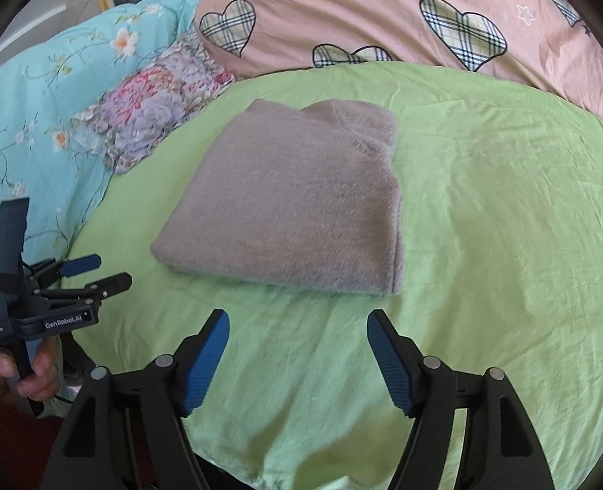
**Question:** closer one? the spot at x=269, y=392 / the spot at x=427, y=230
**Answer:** The spot at x=269, y=392.

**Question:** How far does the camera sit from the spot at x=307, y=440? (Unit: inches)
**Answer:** 4.9 in.

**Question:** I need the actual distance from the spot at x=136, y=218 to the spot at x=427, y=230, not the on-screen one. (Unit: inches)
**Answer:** 16.0 in.

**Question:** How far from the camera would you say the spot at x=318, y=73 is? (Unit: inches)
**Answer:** 19.0 in.

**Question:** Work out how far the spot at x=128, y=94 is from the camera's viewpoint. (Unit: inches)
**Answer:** 15.9 in.

